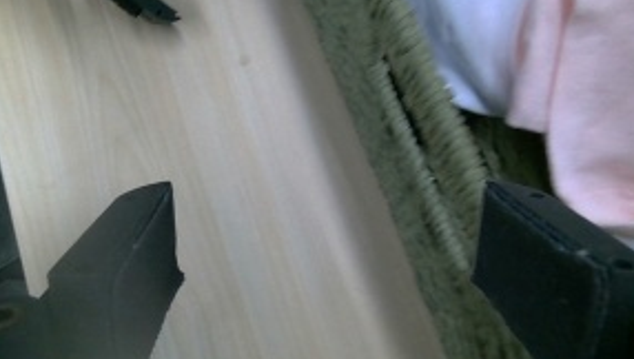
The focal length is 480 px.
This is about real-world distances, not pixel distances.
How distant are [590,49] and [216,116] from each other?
0.577 feet

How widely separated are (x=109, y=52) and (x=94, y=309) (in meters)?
0.241

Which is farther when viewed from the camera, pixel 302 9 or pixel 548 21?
pixel 302 9

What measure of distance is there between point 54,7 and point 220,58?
11.0 cm

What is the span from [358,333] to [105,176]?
15.7 centimetres

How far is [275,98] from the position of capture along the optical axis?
0.261 meters

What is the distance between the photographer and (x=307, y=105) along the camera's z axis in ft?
0.850

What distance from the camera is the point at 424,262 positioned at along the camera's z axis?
0.212m

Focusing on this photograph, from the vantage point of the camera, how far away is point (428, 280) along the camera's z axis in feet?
0.700

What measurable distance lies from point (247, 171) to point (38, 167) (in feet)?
0.389

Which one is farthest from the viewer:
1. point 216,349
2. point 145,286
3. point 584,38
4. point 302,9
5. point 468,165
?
point 302,9

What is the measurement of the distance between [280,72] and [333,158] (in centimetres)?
5.7

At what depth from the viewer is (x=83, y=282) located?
6.5cm

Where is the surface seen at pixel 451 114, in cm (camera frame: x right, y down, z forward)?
(3.5, -1.7, 13.1)

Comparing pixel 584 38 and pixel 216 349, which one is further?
pixel 216 349

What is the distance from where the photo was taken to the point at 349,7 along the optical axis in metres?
0.181

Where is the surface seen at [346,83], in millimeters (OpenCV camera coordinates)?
(14, -47, 237)

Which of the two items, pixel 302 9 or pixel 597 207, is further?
pixel 302 9

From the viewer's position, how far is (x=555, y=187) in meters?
0.212

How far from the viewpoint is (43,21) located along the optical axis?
27.6 centimetres

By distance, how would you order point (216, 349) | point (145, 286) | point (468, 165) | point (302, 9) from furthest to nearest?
1. point (302, 9)
2. point (216, 349)
3. point (468, 165)
4. point (145, 286)

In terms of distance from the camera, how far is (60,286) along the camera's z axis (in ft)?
0.211

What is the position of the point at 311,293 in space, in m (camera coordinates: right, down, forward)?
(-0.003, 0.057, 0.241)
